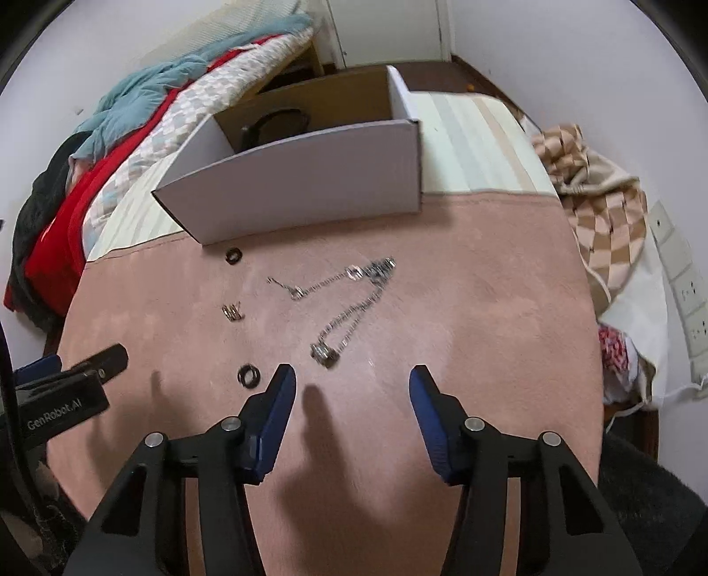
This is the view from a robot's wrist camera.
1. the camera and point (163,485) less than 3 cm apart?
no
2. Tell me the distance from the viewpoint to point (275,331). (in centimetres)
15.8
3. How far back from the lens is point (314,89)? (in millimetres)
188
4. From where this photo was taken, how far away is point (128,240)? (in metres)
0.253
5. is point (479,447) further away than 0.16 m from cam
no
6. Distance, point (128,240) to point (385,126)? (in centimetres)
32.9
